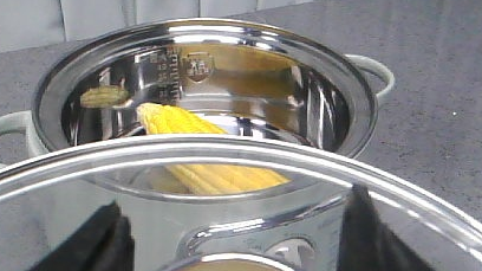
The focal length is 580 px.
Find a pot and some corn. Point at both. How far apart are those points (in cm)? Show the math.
Pot: pixel (259, 79), depth ≈ 49.9 cm
Corn: pixel (161, 118), depth ≈ 45.9 cm
Gap across the image ≈ 8.6 cm
Depth gap = 49.9 - 45.9 = 4.0 cm
Straight-line distance = sqrt(gap across the image^2 + depth gap^2) = sqrt(8.6^2 + 4.0^2) = 9.5 cm
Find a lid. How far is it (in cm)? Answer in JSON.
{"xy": [23, 200], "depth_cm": 18.1}
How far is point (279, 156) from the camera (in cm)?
19.7
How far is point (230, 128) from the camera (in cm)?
50.4
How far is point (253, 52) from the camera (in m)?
0.493
